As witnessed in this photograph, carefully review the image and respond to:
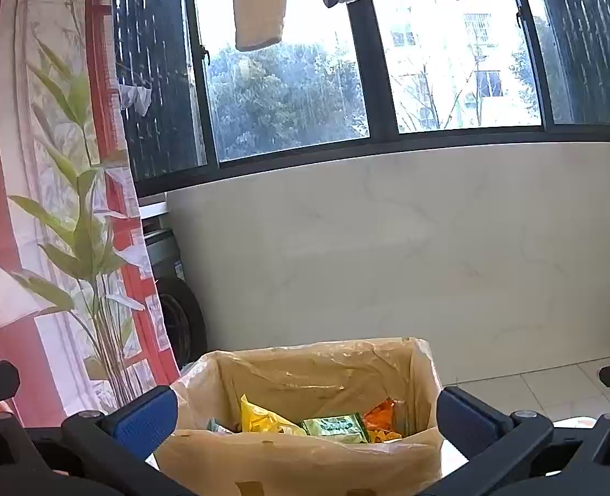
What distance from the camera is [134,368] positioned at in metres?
0.862

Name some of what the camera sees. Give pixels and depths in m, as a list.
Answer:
- green packet (335,427): 0.417 m
- cardboard box (302,470): 0.322 m
- orange packet (382,416): 0.467 m
- yellow packet (261,419): 0.414 m

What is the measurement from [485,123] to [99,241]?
1488 millimetres

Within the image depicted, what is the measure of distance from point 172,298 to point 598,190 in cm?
176.4

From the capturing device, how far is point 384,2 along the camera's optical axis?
59.17 inches

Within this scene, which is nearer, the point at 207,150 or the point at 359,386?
the point at 359,386

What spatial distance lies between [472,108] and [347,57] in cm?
55.8

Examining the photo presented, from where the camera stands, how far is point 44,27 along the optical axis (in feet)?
2.128

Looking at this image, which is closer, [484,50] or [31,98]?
[31,98]

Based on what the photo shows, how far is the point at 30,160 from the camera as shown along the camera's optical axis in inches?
24.98

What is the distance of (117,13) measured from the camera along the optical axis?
1.737 m

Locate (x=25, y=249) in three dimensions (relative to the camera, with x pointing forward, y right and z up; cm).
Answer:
(61.1, -50.4, 1.2)

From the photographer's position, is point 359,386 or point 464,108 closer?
point 359,386

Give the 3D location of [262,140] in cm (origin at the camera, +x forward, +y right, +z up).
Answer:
(169.9, -18.1, 46.2)

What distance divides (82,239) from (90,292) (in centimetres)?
11.1

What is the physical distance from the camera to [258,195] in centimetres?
158.2

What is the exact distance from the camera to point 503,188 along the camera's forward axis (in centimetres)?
143.5

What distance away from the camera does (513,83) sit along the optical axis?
148.3cm
